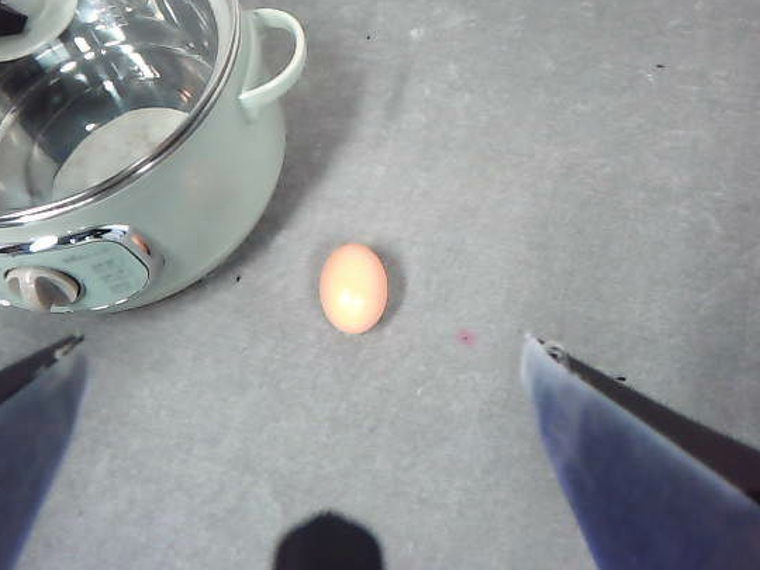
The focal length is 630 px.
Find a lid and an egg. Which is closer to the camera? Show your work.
Lid: at (58, 64), depth: about 45.2 cm
Egg: at (352, 287), depth: about 38.5 cm
Depths: 38.5 < 45.2
Closer to the camera: egg
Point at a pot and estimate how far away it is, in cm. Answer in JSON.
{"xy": [142, 196], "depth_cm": 34.0}
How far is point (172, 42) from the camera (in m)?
0.45
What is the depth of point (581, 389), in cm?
10.9
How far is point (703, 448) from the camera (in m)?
0.09
